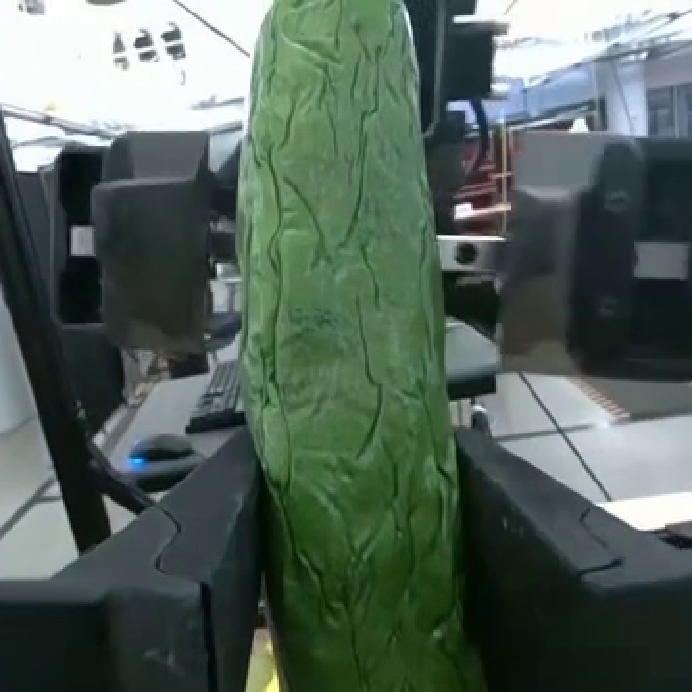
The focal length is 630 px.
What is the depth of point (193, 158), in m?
0.17
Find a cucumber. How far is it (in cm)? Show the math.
Position in the image: (339, 256)
Edge pixels: (243, 359), (442, 338)
Apparent size = √((442 - 243)² + (359 - 338)²) = 200 px
Physical size ≈ 3.0 cm
Depth = focal length · physical size / apparent size = 630 · 3.0 / 200 = 9.4 cm
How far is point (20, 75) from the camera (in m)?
4.29
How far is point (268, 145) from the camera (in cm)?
9.4
